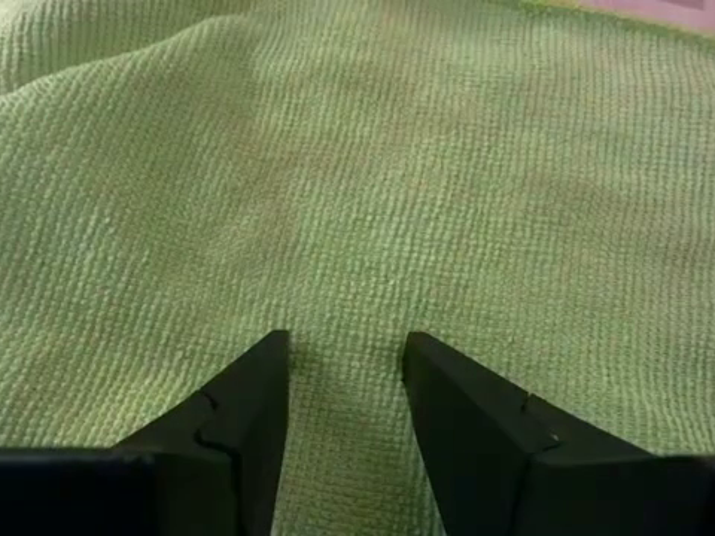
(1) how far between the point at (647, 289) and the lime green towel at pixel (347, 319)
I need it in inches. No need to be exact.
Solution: The distance from the point at (647, 289) to the lime green towel at pixel (347, 319) is 3 in.
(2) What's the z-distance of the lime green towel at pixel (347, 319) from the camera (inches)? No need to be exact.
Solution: The lime green towel at pixel (347, 319) appears at a camera distance of 4 in.
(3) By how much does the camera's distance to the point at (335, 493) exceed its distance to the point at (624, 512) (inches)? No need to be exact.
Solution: The distance from the camera to the point at (335, 493) minus the distance to the point at (624, 512) comes out to 2 in.
